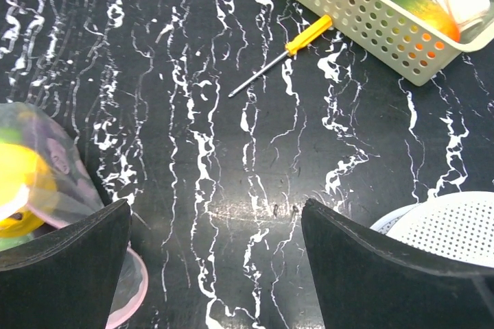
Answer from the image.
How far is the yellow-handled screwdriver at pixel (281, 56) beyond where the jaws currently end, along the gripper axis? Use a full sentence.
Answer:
The approach-axis offset between the TCP and the yellow-handled screwdriver at pixel (281, 56) is 27.7 cm.
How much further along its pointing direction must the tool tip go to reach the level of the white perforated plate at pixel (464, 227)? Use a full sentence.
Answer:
Along the gripper's pointing direction, the white perforated plate at pixel (464, 227) lies ahead of the fingertips by 3.8 cm.
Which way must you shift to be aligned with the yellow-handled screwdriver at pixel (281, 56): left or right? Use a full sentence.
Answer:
To reach the yellow-handled screwdriver at pixel (281, 56), the hand has to go right.
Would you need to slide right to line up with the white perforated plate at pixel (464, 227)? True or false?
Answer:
True.
